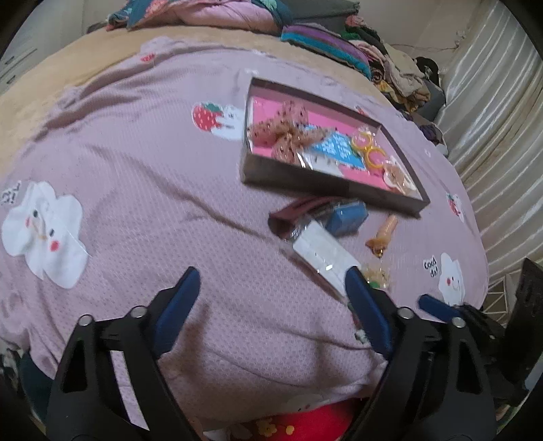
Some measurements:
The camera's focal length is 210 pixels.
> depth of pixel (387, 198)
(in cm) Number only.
25
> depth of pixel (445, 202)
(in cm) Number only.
39
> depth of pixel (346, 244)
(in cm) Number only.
22
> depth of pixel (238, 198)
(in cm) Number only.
20
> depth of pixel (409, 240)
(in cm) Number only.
26
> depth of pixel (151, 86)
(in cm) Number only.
25
